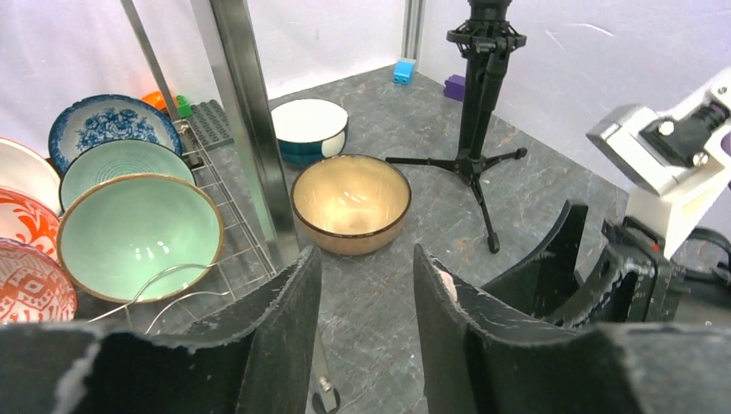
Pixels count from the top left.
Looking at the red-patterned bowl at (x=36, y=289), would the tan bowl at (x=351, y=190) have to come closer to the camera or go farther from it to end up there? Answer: closer
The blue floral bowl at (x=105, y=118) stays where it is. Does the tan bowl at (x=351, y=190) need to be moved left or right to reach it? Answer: left
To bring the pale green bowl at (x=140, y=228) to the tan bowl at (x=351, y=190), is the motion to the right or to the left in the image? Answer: right
